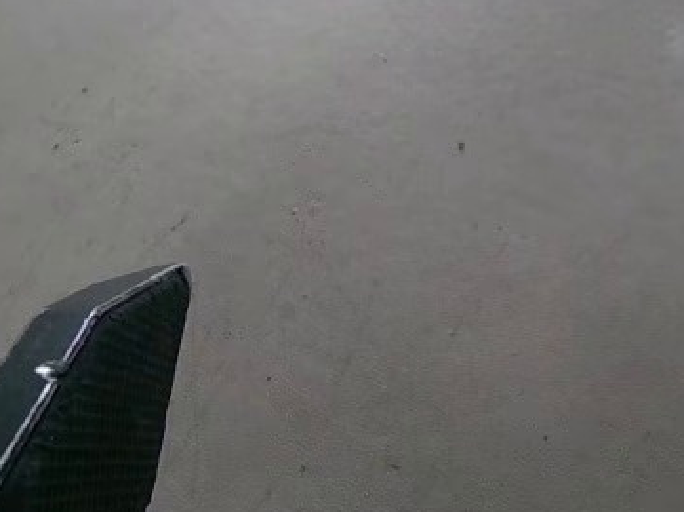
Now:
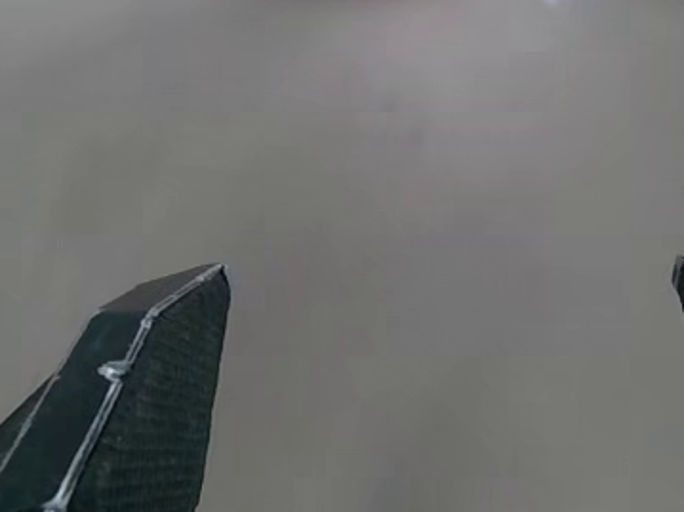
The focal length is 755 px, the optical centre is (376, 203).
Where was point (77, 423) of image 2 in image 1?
on the gripper
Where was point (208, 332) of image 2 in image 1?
on the gripper
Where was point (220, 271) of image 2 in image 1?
on the gripper
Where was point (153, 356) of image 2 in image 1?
on the gripper
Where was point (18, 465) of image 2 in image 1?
on the gripper
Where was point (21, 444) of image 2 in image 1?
on the gripper
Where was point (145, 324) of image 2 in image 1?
on the gripper
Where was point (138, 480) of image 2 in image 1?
on the gripper
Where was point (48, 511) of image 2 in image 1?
on the gripper
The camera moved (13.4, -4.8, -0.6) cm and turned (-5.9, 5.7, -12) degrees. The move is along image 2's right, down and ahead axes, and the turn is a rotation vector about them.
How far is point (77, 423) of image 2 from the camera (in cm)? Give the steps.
Match in image 1: it moves with the camera, so can't triangulate
Depth ≈ 6.4 cm
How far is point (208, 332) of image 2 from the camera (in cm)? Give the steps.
Match in image 1: it moves with the camera, so can't triangulate
Depth ≈ 9.3 cm
